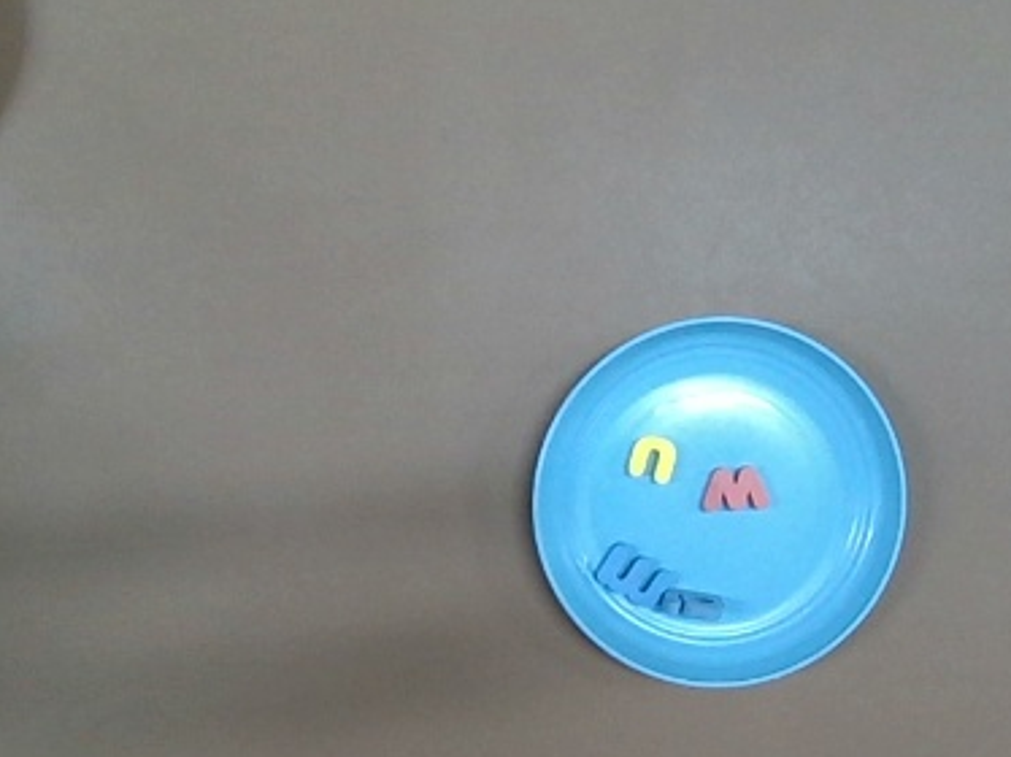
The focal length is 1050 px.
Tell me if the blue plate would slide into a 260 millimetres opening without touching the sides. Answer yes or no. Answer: yes
